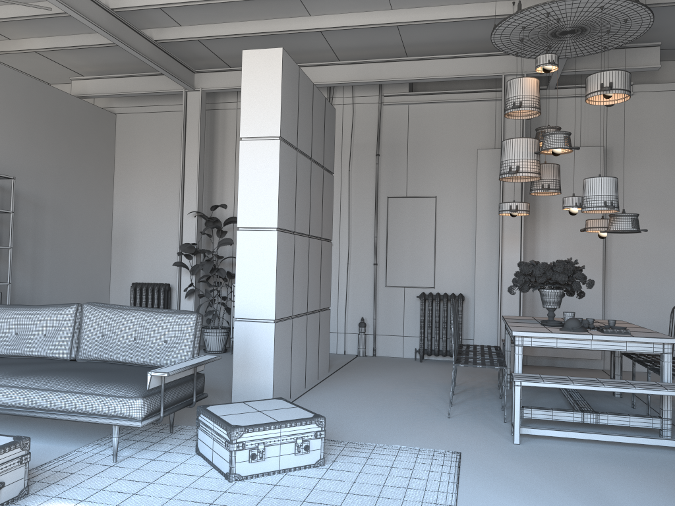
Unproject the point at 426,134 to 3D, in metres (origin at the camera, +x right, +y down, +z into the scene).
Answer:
(1.31, -1.73, 8.55)

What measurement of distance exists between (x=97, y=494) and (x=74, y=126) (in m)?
6.94

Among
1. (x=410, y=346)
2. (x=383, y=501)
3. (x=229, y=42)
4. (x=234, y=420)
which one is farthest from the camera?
(x=410, y=346)

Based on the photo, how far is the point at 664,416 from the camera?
4559 mm

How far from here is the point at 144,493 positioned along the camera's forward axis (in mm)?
3212

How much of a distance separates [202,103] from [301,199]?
3.63m

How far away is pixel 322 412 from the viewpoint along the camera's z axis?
5.13m

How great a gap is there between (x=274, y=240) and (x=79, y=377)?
1.99 m

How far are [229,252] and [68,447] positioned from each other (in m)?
5.38

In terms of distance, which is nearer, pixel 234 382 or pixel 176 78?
pixel 234 382

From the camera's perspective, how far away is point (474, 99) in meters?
8.33

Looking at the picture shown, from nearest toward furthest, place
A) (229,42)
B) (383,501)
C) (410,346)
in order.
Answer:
1. (383,501)
2. (229,42)
3. (410,346)

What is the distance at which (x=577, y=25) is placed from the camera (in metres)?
5.62

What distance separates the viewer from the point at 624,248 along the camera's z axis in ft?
25.9

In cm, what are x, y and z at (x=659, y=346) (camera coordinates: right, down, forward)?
(253, 73, 458)

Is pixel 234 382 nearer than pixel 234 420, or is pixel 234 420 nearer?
pixel 234 420

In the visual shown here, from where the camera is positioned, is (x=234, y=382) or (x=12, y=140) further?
(x=12, y=140)

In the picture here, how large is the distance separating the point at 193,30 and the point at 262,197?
341 cm

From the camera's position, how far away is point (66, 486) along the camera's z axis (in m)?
3.28

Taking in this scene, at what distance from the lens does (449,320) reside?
330 inches

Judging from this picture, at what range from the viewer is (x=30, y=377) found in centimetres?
391

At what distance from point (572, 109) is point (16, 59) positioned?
822 centimetres

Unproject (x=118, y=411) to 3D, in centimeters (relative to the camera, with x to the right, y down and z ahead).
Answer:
(-135, 98, 361)
